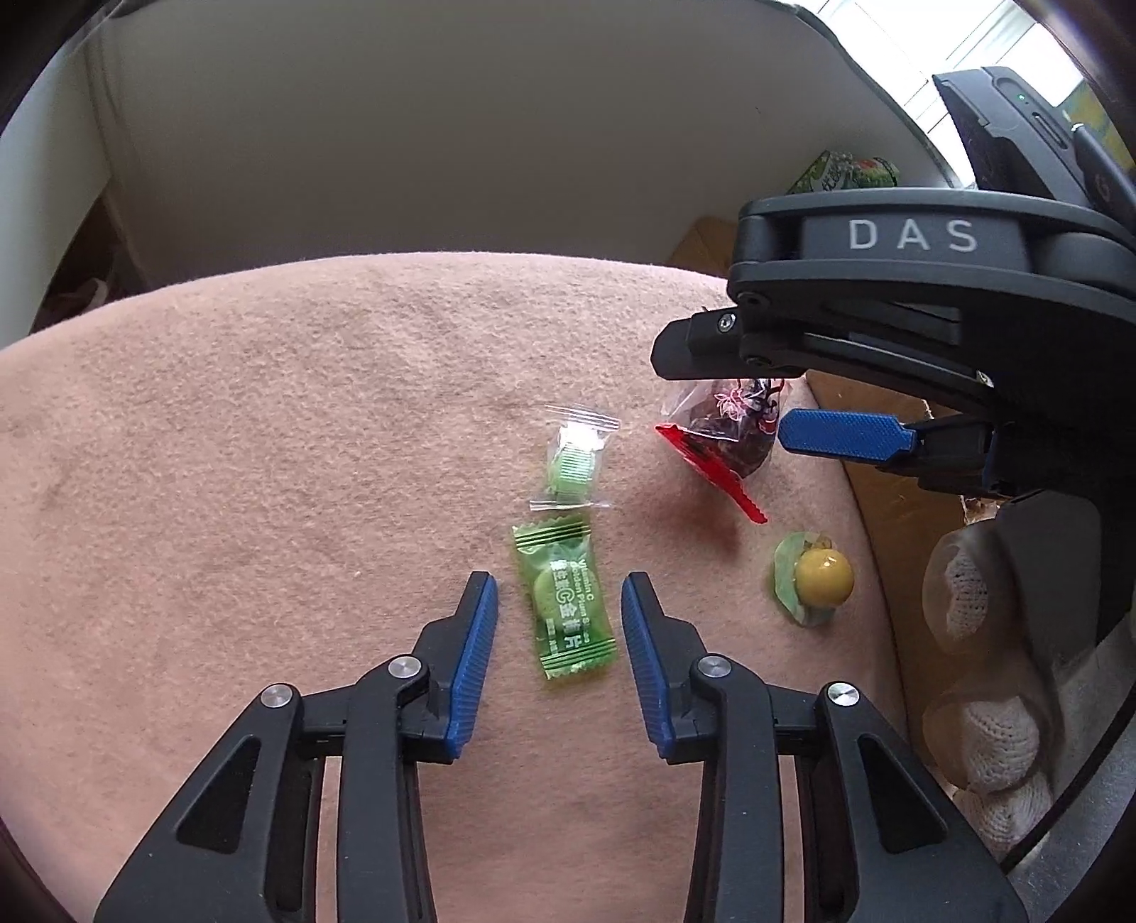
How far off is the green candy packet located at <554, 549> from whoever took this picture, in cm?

Roughly 13.3 centimetres.

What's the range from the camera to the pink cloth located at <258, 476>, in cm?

Roughly 11.3 centimetres.

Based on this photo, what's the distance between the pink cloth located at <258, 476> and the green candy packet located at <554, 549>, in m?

Roughly 0.097 metres.

